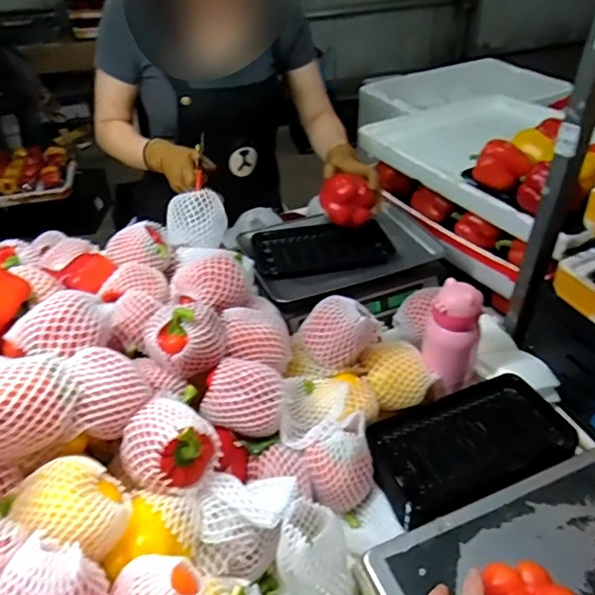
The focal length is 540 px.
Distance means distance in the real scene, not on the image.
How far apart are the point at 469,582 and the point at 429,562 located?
0.110m

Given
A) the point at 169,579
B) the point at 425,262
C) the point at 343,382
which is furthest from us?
the point at 425,262

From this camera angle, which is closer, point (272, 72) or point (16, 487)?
point (16, 487)

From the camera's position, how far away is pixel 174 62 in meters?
0.990

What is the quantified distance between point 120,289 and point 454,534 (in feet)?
1.788

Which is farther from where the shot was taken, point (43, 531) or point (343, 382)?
point (343, 382)

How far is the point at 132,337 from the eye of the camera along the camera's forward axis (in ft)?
2.298

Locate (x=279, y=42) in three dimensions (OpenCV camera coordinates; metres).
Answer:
(-0.036, -0.496, 1.045)

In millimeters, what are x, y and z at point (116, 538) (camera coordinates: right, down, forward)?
(-169, 226, 501)

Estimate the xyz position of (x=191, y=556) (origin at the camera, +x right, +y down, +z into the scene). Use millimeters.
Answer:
(-109, 266, 551)

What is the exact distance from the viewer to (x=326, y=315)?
0.752 m

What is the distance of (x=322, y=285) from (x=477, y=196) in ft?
1.082

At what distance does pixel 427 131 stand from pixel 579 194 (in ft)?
1.533

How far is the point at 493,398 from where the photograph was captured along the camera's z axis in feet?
2.416

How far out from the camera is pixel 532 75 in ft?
5.256

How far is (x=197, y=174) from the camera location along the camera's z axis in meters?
0.925

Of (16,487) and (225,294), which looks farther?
(225,294)

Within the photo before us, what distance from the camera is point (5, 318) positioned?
647 millimetres

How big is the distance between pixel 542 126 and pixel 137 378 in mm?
904

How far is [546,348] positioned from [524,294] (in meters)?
0.087

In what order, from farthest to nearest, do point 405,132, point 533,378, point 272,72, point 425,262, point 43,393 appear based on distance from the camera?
1. point 405,132
2. point 272,72
3. point 425,262
4. point 533,378
5. point 43,393

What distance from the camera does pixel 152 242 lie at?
86.1 centimetres

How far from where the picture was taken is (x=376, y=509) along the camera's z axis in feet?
2.149
